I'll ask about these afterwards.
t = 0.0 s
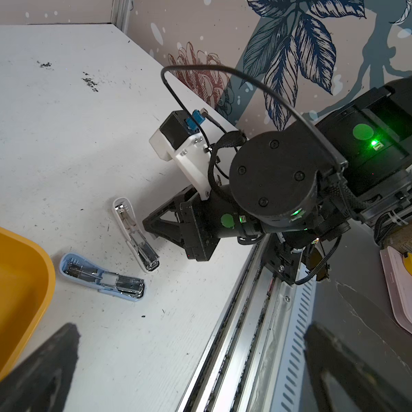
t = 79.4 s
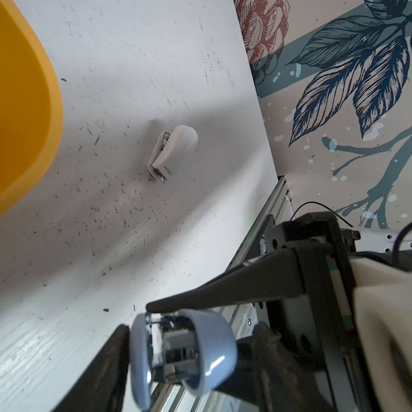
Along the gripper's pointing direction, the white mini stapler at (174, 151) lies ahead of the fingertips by 162 mm.
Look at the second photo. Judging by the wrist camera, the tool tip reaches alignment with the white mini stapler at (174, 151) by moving up.
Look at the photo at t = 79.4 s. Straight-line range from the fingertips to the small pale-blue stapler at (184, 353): 13 mm.
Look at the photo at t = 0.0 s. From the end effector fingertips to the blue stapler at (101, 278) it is 227 mm.
